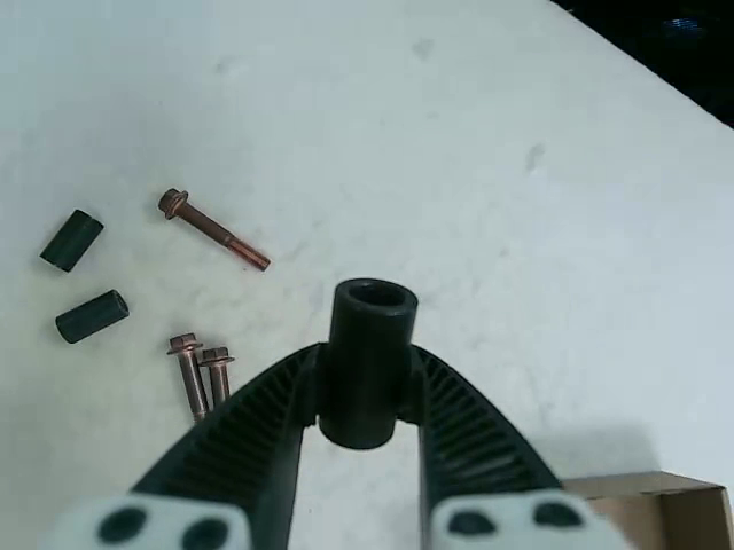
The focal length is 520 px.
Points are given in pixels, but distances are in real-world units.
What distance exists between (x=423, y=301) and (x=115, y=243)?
0.191m

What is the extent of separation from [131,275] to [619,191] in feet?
1.077

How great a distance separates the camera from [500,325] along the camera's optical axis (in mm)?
340

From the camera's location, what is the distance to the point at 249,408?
0.340 feet

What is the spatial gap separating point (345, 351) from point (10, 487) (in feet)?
0.886

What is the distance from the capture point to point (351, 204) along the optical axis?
0.335 metres

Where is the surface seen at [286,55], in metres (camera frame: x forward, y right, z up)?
(0.343, -0.061, 0.146)

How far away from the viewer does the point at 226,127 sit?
1.079ft

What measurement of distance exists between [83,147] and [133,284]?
0.090 m

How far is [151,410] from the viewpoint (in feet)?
0.980

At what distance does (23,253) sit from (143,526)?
0.959 feet

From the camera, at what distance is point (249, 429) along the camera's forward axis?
97mm

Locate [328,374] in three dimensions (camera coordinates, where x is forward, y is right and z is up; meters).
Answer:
(0.126, -0.012, -0.024)

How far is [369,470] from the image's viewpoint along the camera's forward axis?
313 mm

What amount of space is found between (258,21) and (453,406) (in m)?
0.323

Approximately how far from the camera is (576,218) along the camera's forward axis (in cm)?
35.9

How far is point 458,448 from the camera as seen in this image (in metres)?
0.092

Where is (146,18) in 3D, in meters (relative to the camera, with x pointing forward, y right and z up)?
(0.333, -0.149, 0.165)
